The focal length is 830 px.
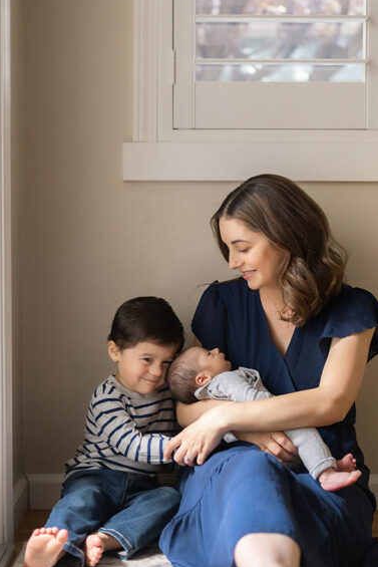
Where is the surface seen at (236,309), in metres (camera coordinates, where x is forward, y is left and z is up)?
(2.12, -0.12, -0.07)

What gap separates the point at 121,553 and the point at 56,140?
1127 millimetres

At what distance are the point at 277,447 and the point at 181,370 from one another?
0.32 meters

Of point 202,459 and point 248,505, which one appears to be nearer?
point 248,505

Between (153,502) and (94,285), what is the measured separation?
67cm

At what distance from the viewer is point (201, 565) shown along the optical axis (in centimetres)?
170

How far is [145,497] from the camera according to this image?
1985 mm

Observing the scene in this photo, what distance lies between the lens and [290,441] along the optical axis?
6.08ft

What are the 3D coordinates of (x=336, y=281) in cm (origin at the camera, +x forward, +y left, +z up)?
(198, -35, 0)

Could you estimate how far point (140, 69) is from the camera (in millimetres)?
2301

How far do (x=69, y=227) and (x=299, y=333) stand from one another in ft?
2.40

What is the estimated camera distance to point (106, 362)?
7.67 feet

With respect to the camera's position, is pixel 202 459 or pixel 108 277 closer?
pixel 202 459

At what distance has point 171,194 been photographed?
2330mm

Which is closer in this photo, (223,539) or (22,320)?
(223,539)

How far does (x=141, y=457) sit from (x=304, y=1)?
1288 mm

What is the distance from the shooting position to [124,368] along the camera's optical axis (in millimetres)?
2088

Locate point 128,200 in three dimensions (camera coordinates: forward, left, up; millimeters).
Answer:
(2328, 169, 232)

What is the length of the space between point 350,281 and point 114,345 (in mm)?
705

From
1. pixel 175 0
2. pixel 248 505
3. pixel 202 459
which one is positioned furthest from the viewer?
pixel 175 0

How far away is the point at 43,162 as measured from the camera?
2.32m

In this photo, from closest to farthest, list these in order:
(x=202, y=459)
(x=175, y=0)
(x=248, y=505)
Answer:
1. (x=248, y=505)
2. (x=202, y=459)
3. (x=175, y=0)

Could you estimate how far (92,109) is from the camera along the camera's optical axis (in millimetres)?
2319
